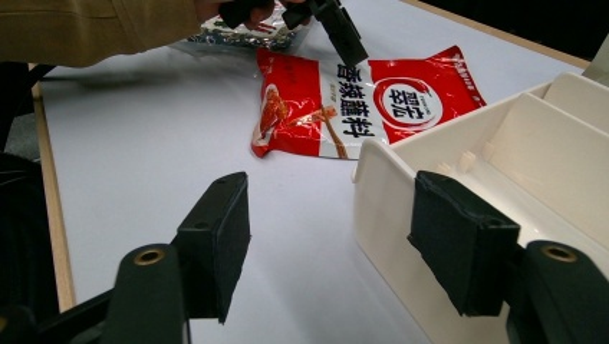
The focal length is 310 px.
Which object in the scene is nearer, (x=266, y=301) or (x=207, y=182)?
(x=266, y=301)

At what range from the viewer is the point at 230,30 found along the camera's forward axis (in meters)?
0.392

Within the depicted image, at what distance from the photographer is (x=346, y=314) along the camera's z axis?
16.8 cm

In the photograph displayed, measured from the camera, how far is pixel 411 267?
14.2 centimetres

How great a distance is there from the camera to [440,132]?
0.637 ft

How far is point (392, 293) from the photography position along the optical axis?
17.6 centimetres

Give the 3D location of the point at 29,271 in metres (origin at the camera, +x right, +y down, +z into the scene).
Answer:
(-0.211, 0.077, 0.239)

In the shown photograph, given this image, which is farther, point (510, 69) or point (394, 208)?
point (510, 69)

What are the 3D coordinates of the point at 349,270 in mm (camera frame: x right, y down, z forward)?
(27, 58, 185)

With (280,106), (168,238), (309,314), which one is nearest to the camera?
(309,314)

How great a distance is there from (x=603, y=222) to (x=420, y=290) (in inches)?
5.19

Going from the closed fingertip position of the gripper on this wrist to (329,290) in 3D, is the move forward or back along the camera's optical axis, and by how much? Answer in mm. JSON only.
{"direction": "forward", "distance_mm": 65}

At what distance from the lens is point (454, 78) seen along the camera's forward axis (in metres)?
0.318

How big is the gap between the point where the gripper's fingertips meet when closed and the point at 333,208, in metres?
0.107

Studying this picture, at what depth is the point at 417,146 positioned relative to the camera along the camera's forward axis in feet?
0.622

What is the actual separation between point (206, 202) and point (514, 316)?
76mm

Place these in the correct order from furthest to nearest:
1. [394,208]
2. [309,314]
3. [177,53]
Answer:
[177,53] → [309,314] → [394,208]

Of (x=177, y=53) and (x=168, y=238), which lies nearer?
(x=168, y=238)

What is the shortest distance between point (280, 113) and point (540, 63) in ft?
1.029

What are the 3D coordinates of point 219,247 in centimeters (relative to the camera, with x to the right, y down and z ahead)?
(-1.9, 1.7, 7.1)

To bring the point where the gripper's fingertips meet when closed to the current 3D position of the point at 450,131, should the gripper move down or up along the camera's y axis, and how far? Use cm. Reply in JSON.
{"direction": "up", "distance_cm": 3.3}

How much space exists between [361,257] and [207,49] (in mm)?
305

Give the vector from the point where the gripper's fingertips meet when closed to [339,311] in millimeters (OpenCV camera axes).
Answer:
(11, 70, 57)

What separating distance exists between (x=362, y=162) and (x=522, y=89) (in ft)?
0.911

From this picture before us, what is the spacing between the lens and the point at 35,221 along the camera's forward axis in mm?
293

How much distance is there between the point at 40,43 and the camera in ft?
0.886

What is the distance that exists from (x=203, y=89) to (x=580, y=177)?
0.318 m
